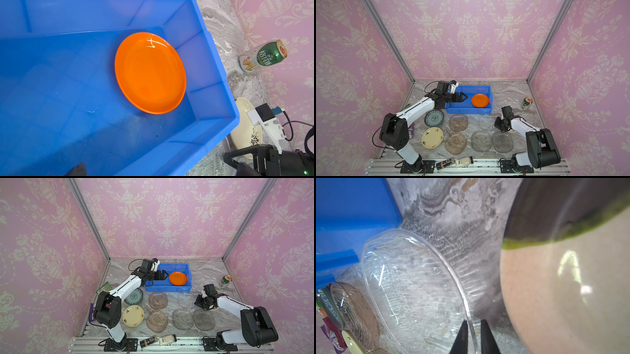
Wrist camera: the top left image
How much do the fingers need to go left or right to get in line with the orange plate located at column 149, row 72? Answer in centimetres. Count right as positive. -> -1.8
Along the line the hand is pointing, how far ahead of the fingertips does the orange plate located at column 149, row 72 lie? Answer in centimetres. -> 21.2
